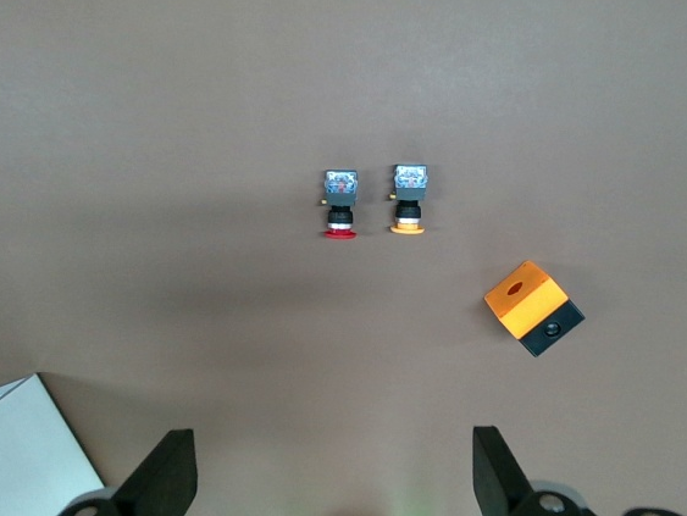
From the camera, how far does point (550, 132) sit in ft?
1.718

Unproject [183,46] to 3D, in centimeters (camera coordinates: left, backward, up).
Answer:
(17.3, -52.0, 22.9)

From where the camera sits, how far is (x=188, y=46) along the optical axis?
0.520 m

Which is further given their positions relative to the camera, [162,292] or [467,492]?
[467,492]

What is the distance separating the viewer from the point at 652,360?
1.943 ft

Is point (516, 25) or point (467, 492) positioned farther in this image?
point (467, 492)

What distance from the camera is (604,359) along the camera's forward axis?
23.43 inches

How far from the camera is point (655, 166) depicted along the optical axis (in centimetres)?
52.7

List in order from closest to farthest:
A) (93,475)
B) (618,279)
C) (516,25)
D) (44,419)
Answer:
(516,25) < (618,279) < (44,419) < (93,475)

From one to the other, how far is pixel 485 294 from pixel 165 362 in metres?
0.421

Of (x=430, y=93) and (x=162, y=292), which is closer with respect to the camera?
(x=430, y=93)

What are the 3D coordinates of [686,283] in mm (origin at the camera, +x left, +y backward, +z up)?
(-426, -562, -32)

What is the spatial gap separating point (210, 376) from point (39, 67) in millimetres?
409

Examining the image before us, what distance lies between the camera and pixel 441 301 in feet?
1.917

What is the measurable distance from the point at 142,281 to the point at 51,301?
121 mm

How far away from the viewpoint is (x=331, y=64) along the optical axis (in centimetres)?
51.7

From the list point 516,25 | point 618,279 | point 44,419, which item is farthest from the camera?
point 44,419

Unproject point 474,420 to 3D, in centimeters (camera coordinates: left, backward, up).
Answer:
(-17.7, -62.8, -22.0)

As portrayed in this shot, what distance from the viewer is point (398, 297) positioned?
58.5cm

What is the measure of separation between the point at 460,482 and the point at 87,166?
2.086 feet

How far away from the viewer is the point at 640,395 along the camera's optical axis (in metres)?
0.607

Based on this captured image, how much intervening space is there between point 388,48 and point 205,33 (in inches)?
7.78

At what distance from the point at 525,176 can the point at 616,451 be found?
41.3 centimetres
